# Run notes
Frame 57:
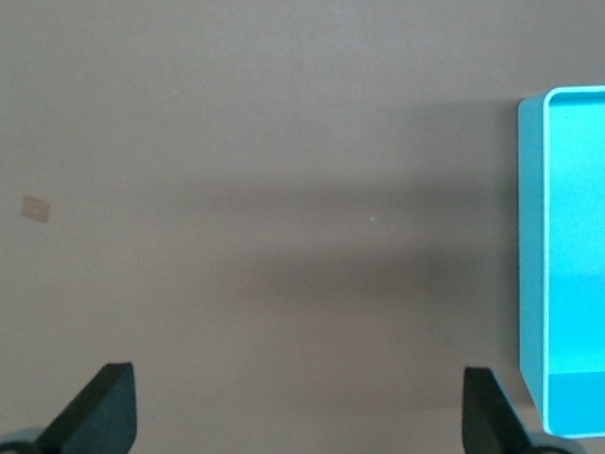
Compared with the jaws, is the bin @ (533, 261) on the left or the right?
right
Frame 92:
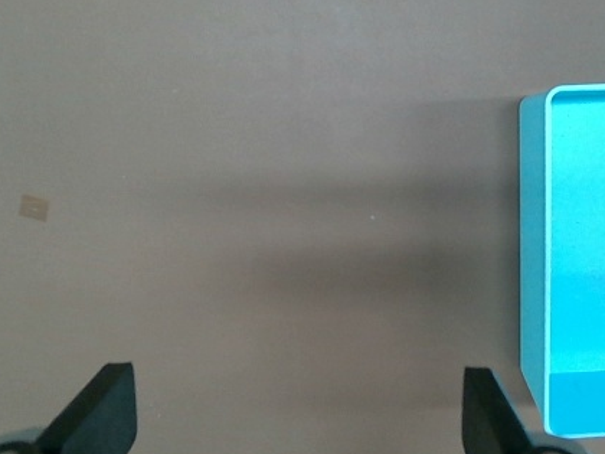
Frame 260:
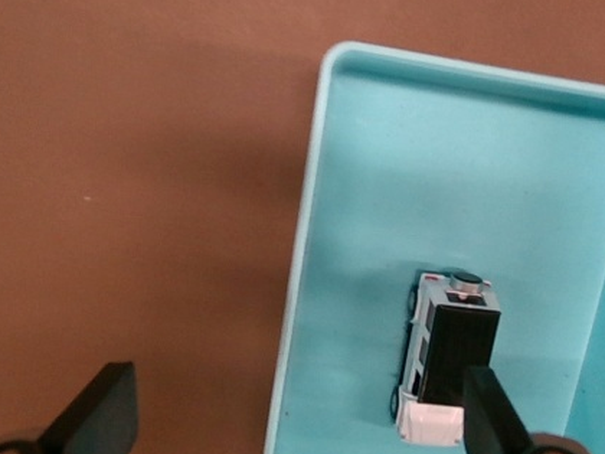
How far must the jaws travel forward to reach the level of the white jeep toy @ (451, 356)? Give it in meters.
0.18
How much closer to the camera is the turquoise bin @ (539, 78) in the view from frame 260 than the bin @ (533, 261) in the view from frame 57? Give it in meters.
0.25
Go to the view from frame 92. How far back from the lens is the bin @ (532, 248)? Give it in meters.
0.53
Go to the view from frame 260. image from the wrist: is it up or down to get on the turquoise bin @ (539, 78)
up
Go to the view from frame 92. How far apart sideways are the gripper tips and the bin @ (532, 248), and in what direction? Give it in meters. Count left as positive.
-0.20
